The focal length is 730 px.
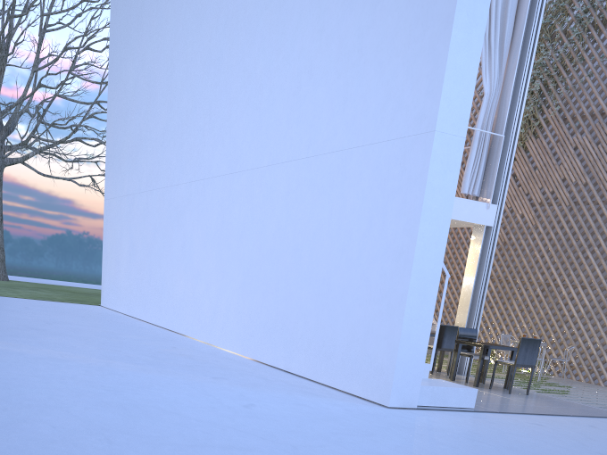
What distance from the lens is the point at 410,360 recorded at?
13.8 ft

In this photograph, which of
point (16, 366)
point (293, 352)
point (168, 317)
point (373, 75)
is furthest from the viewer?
point (168, 317)

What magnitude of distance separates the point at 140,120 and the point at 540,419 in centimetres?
643

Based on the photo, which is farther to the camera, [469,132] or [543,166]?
[469,132]

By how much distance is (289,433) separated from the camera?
306 centimetres

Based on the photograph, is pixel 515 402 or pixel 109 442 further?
pixel 515 402

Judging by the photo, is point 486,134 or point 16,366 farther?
point 486,134

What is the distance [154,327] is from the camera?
8088 millimetres

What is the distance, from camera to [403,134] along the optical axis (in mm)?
4494

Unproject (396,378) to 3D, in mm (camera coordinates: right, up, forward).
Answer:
(527, -779, 4161)

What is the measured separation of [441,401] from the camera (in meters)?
4.38

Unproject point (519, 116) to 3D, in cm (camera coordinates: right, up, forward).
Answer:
(173, 79, 689)

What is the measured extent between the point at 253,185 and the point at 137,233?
11.4 ft

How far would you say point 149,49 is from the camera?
935cm

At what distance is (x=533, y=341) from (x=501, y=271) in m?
3.30

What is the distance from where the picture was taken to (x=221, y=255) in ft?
22.2

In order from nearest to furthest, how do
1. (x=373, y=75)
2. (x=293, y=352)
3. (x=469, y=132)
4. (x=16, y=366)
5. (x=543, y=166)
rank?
(x=16, y=366) → (x=373, y=75) → (x=293, y=352) → (x=543, y=166) → (x=469, y=132)

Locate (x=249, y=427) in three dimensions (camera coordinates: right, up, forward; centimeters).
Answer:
(-22, -78, 308)

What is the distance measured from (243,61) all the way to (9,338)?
2857 mm

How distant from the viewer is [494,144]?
22.5 feet

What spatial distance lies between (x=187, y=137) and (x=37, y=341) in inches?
119

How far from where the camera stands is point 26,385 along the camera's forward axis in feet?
11.4

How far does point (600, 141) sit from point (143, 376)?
5.68 m
